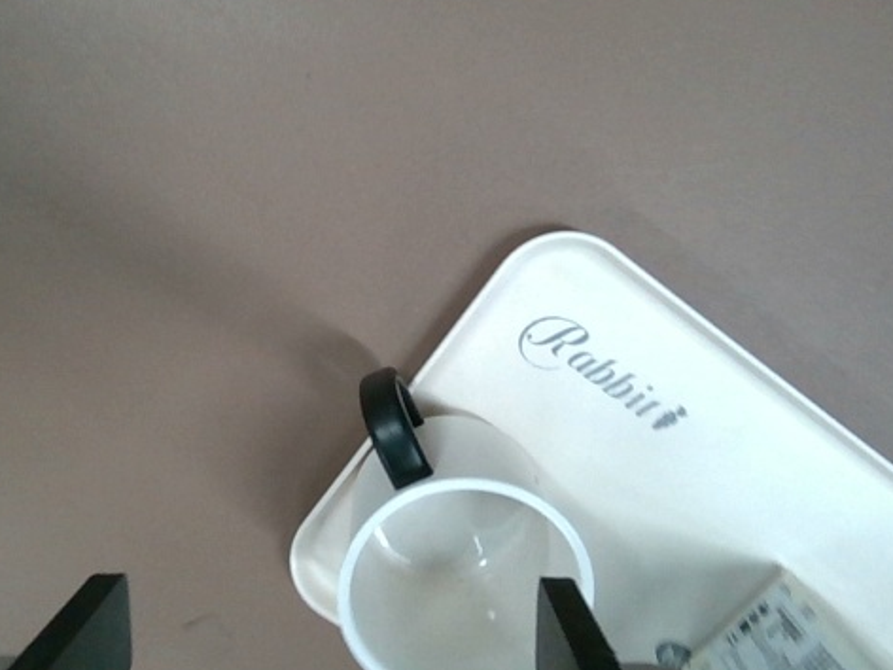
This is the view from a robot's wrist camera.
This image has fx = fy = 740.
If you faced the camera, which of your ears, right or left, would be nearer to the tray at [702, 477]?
Left
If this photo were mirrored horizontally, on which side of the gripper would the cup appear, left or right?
Left
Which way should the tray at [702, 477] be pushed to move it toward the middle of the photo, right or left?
Left
